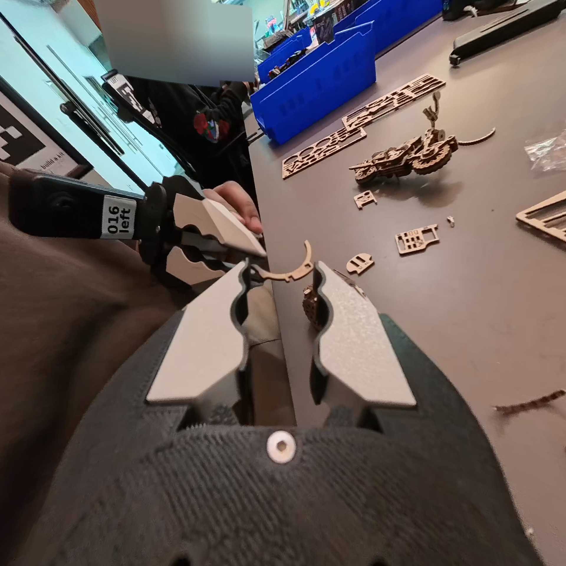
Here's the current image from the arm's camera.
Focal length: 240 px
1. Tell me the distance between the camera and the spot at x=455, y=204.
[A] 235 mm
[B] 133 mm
[A]
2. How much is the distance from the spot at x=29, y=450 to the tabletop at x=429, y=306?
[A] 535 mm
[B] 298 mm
[B]
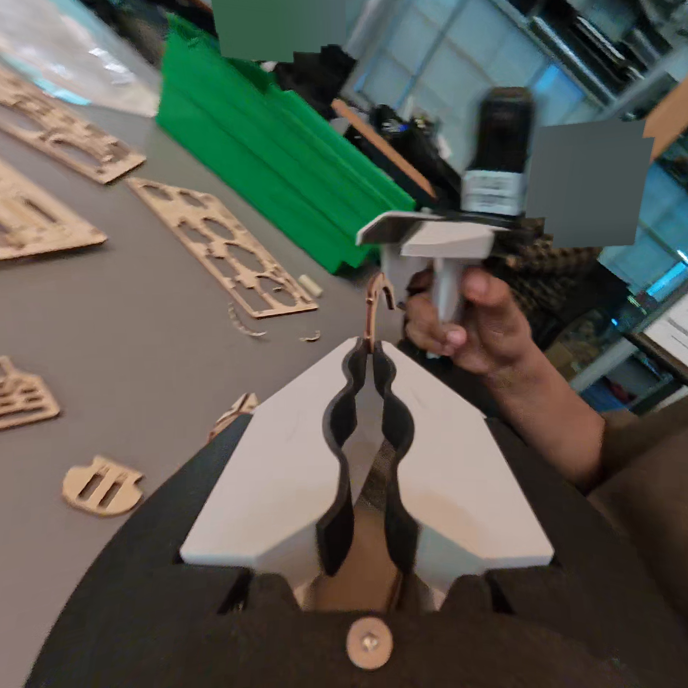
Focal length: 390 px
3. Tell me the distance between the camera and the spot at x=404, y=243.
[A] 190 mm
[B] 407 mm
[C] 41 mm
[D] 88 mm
[A]
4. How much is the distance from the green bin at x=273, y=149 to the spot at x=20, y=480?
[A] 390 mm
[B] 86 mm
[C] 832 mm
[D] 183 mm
[A]
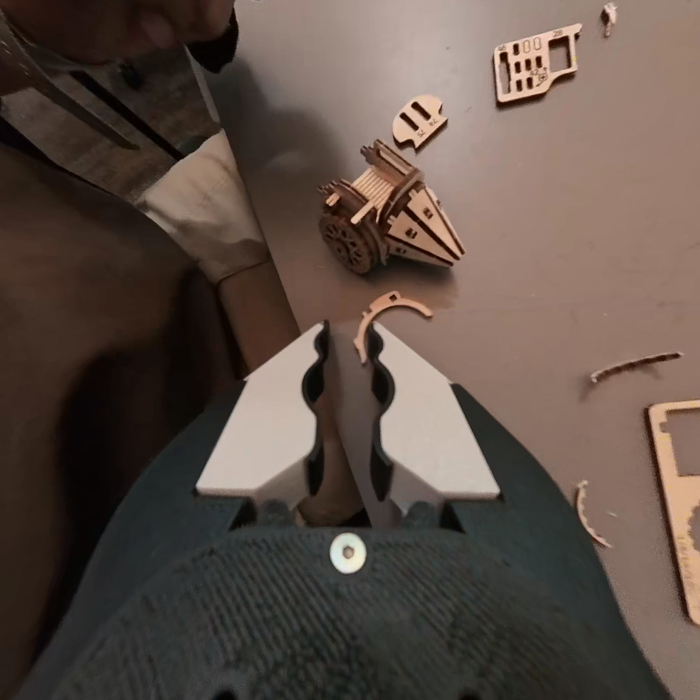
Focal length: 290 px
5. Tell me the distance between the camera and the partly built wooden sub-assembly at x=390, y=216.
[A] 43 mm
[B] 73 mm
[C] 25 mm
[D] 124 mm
[D]
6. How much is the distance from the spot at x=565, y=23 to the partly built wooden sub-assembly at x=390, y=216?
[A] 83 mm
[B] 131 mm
[B]
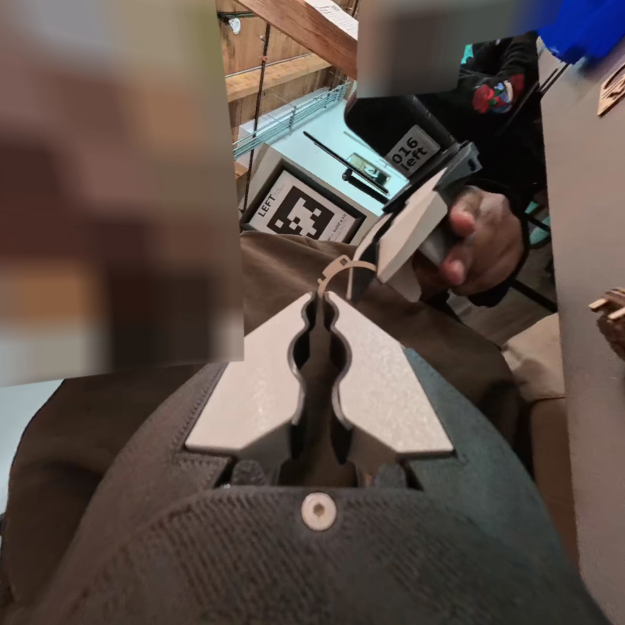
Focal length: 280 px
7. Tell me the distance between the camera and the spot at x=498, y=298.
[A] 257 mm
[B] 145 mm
[A]
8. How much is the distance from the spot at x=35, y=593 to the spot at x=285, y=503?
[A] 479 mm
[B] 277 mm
[B]
